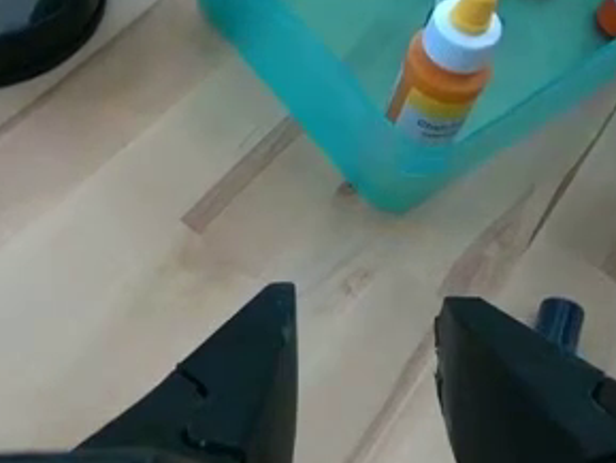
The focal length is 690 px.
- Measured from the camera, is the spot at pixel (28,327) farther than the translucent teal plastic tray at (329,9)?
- Nope.
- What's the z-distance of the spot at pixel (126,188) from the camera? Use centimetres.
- I'd say 30.9 cm.
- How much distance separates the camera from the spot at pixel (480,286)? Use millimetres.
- 314 mm or so.
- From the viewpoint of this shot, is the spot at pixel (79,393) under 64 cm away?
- Yep.
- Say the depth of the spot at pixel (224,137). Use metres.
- 0.329 m, roughly.
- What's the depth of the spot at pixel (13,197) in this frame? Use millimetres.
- Somewhere near 299 mm.
